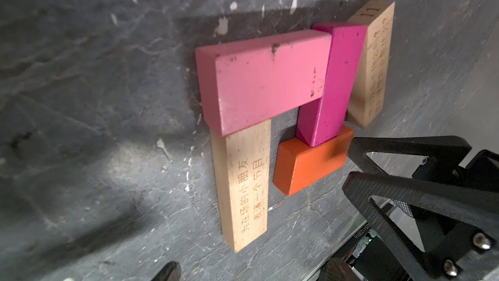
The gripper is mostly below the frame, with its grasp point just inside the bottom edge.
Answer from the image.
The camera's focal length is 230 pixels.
nearer to end effector the tan stem near x=243, y=185 vs the magenta block near x=330, y=83 ... the tan stem
required lateral move for the orange block near x=310, y=161 ... right
TCP correction for the light pink block near x=264, y=76 ... right: 0.4 centimetres, up: 7.2 centimetres
